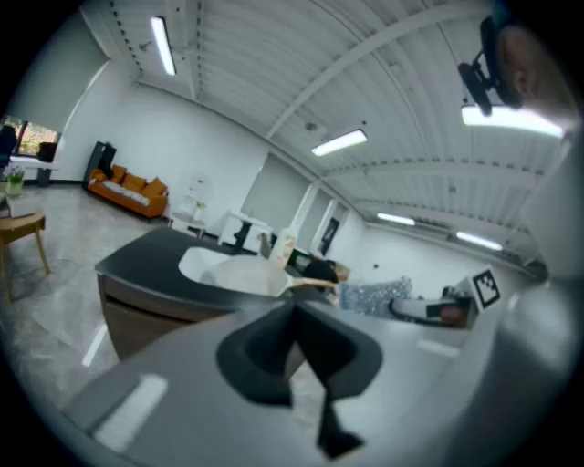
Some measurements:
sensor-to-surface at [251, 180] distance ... 3.05 m
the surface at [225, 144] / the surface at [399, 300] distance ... 3.55 m
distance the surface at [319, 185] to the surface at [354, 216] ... 1.83 m
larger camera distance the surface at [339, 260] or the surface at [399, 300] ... The surface at [339, 260]
